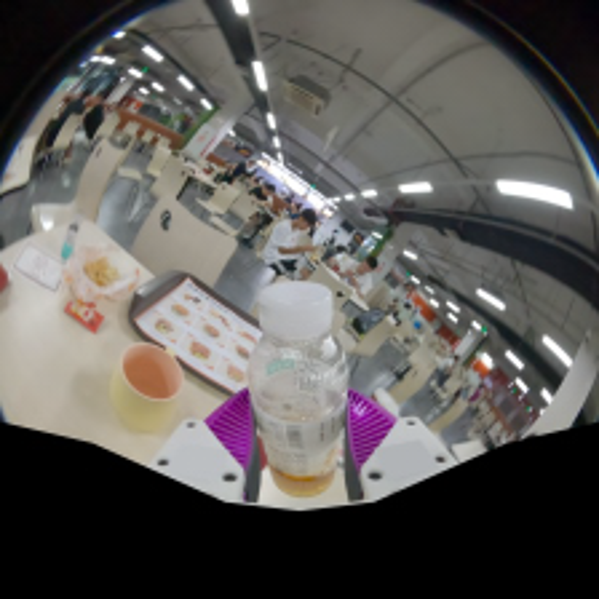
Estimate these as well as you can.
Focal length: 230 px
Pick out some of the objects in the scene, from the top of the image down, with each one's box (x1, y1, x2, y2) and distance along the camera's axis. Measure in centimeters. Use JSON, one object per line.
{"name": "white chair", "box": [139, 128, 155, 152], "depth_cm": 424.7}
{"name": "white chair", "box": [147, 144, 171, 179], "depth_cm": 246.2}
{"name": "white chair", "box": [195, 185, 241, 214], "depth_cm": 332.0}
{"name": "white chair", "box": [209, 193, 257, 235], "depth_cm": 373.2}
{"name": "white chair", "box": [131, 195, 235, 286], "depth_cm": 70.0}
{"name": "brown serving tray", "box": [128, 270, 259, 396], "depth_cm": 41.8}
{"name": "white chair", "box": [337, 318, 398, 372], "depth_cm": 206.7}
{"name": "yellow cup", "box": [110, 342, 185, 433], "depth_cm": 25.9}
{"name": "white chair", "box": [374, 388, 398, 417], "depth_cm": 52.3}

